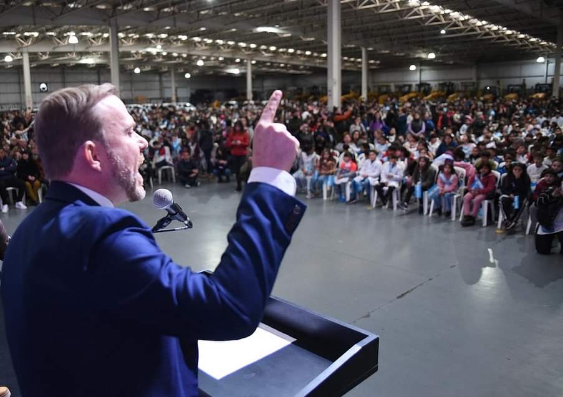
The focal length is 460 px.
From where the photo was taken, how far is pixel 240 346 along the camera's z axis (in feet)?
4.42

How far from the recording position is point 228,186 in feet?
30.3

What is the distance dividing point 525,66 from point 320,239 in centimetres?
2887

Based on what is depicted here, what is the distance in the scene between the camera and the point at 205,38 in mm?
21516

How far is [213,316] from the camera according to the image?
0.68 m

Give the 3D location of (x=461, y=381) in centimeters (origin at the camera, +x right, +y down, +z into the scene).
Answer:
(103, 105, 262)

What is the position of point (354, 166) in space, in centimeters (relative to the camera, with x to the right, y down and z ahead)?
(122, -54, 765)

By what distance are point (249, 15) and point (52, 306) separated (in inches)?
643

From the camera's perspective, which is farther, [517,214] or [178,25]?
[178,25]

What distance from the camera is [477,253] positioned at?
4941 millimetres

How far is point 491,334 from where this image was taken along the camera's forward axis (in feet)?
10.4

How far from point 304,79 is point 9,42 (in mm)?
25459

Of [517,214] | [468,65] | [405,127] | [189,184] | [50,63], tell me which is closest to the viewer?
[517,214]

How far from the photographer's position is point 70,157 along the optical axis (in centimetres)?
77

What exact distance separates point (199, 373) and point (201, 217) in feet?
18.1

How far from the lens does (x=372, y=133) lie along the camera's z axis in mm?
10602

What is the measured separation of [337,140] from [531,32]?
1482 cm

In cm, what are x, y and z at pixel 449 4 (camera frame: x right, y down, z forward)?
(527, -607, 1434)

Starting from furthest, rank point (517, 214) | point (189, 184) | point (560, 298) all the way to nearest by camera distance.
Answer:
point (189, 184)
point (517, 214)
point (560, 298)

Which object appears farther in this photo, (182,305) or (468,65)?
(468,65)

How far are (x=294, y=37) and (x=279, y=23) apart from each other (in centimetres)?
460

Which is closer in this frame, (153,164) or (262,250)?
(262,250)

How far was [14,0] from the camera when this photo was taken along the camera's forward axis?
40.6 ft
